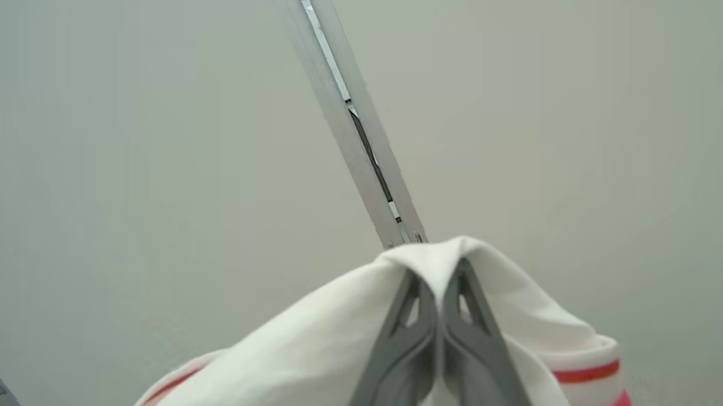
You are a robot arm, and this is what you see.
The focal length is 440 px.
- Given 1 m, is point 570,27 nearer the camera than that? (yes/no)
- yes
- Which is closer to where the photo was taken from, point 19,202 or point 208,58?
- I'd say point 208,58.
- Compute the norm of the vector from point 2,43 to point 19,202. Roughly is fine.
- About 0.28 m, straight-line.
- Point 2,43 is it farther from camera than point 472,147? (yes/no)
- yes
